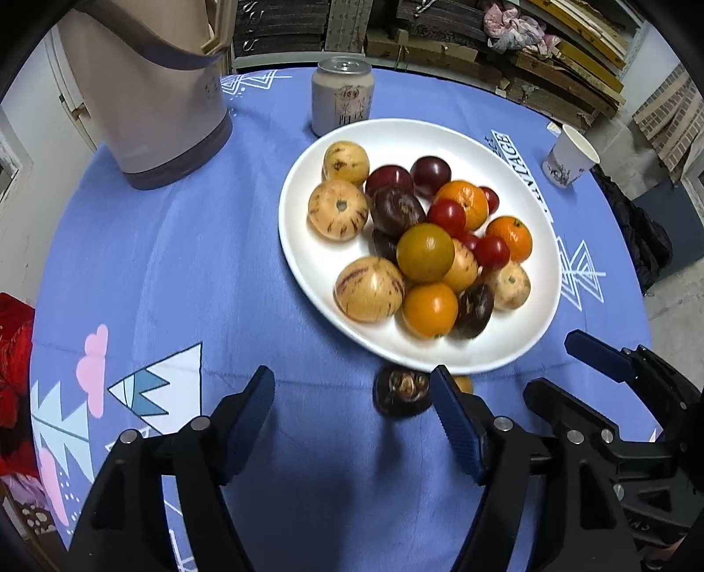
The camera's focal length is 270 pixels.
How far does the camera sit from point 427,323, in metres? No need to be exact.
0.16 metres.

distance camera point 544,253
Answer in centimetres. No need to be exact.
21 centimetres.

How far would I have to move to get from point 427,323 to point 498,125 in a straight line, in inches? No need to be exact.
15 inches.

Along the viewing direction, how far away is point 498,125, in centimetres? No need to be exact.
32 centimetres.

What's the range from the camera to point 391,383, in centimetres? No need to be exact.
17 centimetres.

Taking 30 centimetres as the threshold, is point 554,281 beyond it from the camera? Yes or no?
No.

